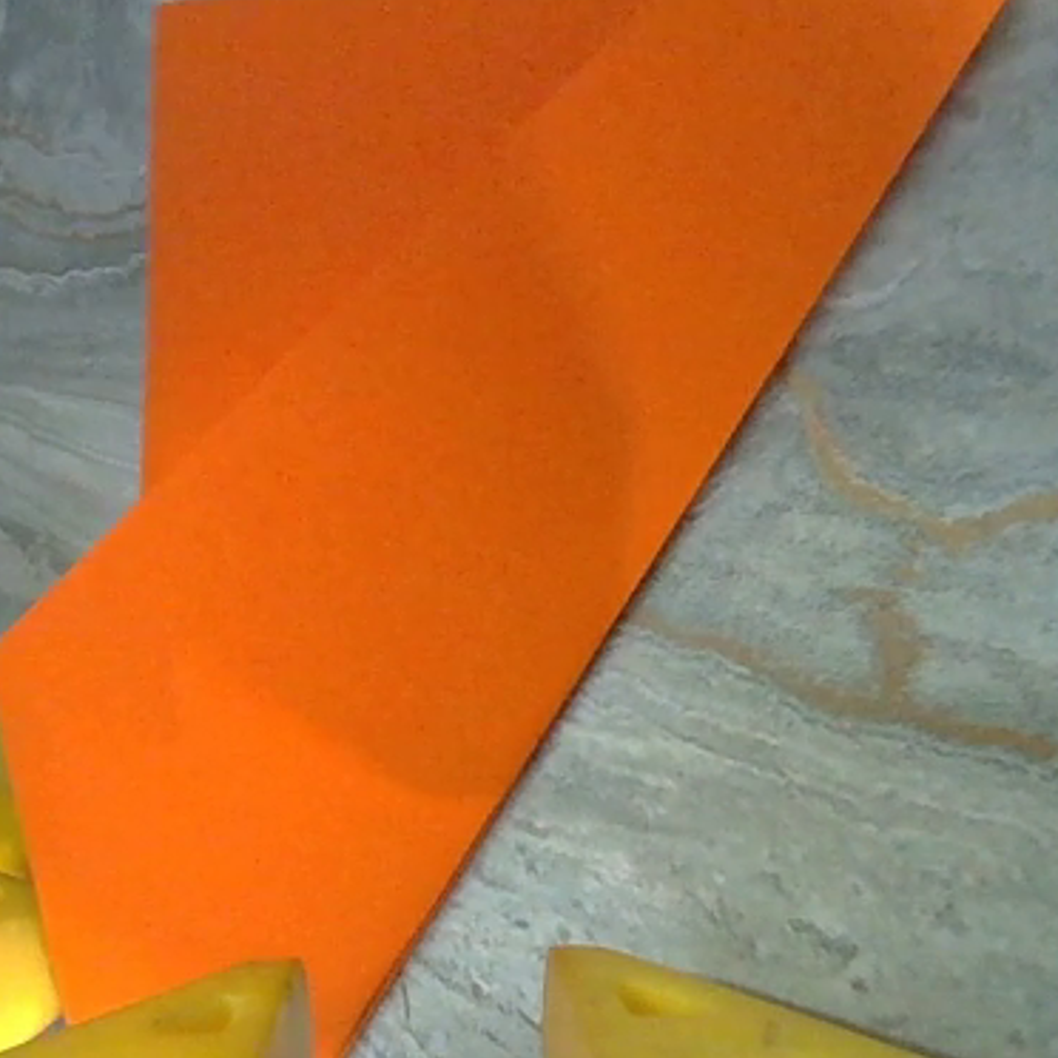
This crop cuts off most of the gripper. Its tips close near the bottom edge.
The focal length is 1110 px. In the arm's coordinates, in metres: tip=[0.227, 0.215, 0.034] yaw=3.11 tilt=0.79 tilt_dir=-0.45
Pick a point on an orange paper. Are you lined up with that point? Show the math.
Orange paper: at (499, 246)
Where the gripper would land if lowered vertically: (569, 925)
Error right in the image ≈ 0.000 m
Error up in the image ≈ 0.063 m
Image right, in the arm's axes = (cos(yaw), sin(yaw)) = (cos(3.11), sin(3.11)) = (-1.000, 0.032)
Image up, in the arm's axes = (-sin(yaw), cos(yaw)) = (-0.032, -1.000)
Move = error right × image right + error up × image up = 0.000 × (-1.000, 0.032) + 0.063 × (-0.032, -1.000) = (-0.002, -0.063) m
Target = tip + move = (0.227, 0.215) + (-0.002, -0.063) = (0.225, 0.152) m
Distance to move = √((-0.002)² + (-0.063)²) = 0.063 m
Lined up (within 0.02 m)? 0.063 ≥ 0.02, so no
